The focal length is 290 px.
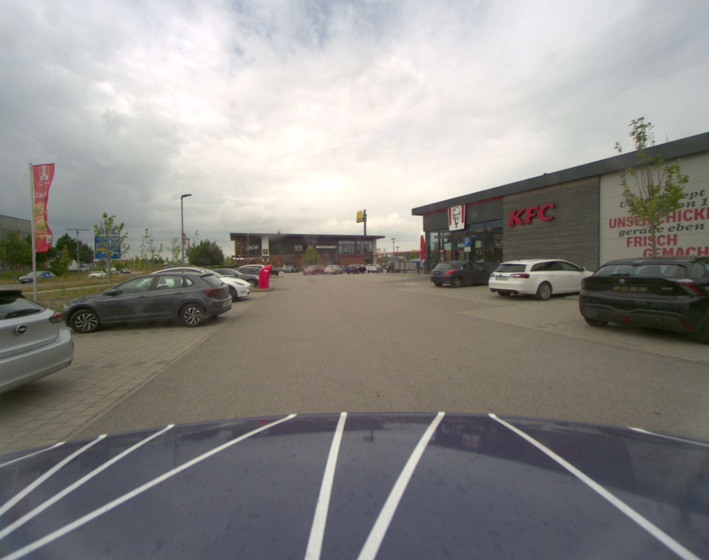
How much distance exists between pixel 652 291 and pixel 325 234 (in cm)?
7203

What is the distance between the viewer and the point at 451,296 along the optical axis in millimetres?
13309

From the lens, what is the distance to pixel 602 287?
579 centimetres

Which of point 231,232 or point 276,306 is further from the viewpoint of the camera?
point 231,232

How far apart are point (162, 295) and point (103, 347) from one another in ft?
5.19

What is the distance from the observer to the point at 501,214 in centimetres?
1967

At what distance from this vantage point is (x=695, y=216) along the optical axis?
38.4 ft

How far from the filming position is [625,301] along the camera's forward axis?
218 inches

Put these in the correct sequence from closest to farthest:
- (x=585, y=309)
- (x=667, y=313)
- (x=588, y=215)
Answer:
1. (x=667, y=313)
2. (x=585, y=309)
3. (x=588, y=215)

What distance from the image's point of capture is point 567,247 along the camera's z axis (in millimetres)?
15965

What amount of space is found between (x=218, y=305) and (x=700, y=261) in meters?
17.6

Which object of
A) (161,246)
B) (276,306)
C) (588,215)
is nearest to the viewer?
(276,306)

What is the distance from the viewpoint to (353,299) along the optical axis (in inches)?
511

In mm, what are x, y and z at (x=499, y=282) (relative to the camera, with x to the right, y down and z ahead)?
(5337, 92, 10919)

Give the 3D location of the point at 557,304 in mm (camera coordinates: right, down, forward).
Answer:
(7101, 838, 10457)

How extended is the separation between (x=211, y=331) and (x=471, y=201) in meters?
20.1

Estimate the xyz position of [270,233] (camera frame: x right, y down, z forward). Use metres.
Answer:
(-20.89, -11.48, 69.48)

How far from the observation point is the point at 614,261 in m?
14.2

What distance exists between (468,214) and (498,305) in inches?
540

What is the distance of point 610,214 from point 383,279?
1537 cm

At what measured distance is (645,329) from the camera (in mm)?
5267

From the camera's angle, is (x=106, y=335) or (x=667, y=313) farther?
(x=106, y=335)

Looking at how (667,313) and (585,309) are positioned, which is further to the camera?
(585,309)
